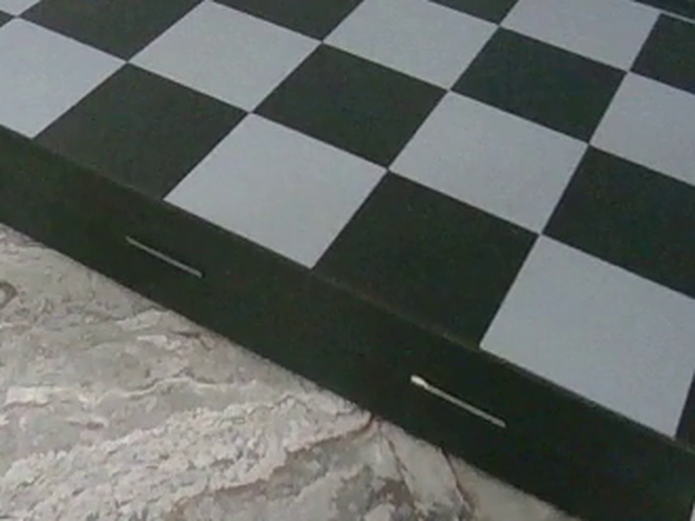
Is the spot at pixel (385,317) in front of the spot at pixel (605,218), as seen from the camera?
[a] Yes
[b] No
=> a
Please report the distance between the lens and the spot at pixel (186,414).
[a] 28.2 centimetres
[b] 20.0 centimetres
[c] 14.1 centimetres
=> b
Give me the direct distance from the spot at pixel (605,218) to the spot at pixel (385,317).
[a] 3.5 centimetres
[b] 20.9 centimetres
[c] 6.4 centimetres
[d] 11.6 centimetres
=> c
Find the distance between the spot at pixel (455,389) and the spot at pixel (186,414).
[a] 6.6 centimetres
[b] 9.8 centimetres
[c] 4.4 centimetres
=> a
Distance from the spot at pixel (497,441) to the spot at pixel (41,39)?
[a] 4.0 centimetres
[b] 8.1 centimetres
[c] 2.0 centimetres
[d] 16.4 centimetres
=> d
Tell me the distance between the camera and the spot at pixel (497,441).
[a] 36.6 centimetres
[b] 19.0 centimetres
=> b
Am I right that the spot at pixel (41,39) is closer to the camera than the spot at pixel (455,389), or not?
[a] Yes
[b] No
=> b
